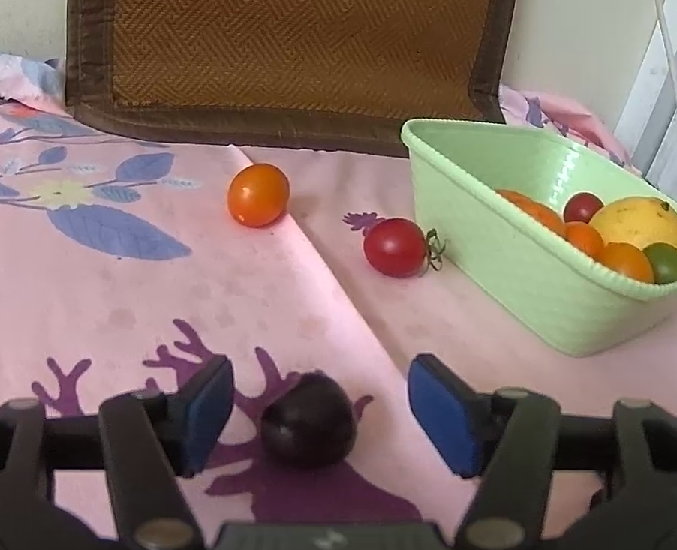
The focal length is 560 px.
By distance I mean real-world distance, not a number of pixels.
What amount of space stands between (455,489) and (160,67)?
14.44 inches

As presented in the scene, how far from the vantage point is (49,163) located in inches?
10.89

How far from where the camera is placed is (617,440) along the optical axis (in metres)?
0.085

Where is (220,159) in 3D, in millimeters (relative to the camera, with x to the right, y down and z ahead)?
(-73, -70, 334)

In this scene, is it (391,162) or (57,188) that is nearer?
(57,188)

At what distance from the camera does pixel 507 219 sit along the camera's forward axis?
23.1cm

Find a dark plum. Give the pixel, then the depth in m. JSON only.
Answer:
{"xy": [308, 421], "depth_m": 0.154}

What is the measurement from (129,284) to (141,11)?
26.4 centimetres

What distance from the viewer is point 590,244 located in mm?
261

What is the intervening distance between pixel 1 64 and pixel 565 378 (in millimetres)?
410

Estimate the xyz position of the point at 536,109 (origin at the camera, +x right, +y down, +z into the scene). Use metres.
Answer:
(0.199, -0.163, 0.520)

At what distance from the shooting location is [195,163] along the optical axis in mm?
320

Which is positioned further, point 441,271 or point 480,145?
point 480,145

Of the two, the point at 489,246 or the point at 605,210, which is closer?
the point at 489,246

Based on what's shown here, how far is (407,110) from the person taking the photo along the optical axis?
0.460 metres

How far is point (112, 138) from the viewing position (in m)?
0.329

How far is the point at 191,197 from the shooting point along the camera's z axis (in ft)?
0.920

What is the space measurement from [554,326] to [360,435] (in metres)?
0.111
